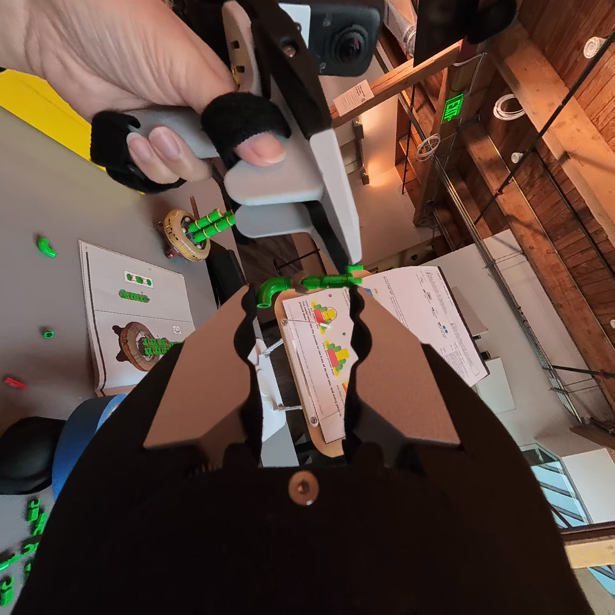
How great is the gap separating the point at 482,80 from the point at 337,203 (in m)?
4.778

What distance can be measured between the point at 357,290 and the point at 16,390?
1.022 feet

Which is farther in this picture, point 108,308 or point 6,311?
point 108,308

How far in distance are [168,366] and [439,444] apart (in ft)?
0.262

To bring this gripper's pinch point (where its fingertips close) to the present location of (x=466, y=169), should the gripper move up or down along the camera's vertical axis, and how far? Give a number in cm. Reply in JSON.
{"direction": "up", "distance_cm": 249.1}

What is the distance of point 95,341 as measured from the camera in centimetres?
30.1

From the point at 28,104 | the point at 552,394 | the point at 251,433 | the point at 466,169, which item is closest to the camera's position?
the point at 251,433

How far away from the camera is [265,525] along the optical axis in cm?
4.5

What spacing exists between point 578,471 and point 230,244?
4.702m

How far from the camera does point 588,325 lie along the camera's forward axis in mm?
3192

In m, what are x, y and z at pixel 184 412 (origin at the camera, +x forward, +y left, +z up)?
(0.068, 0.033, -0.028)

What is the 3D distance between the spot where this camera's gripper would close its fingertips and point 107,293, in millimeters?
322

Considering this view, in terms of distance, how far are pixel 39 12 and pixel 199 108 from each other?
0.218ft

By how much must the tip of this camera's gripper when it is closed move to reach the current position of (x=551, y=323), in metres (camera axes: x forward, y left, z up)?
(3.641, -3.593, -0.242)

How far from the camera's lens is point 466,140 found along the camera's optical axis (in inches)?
153.38

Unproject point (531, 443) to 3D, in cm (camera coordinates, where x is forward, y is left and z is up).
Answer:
(373.9, -325.2, -197.5)

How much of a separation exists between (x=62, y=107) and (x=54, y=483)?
0.412 metres

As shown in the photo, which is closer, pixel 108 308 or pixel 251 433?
pixel 251 433

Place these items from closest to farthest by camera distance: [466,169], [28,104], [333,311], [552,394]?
[28,104] < [333,311] < [552,394] < [466,169]

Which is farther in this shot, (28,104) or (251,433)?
(28,104)

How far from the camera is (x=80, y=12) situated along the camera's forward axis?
0.107 meters

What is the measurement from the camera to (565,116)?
2461mm

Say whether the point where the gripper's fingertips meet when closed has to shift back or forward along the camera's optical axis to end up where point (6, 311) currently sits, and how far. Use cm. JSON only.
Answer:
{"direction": "forward", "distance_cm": 8.9}

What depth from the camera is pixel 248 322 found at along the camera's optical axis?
0.103m

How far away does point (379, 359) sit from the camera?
0.085 meters

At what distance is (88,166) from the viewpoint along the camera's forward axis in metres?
0.389

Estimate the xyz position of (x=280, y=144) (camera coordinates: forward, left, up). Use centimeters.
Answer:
(12.9, 1.4, 8.1)
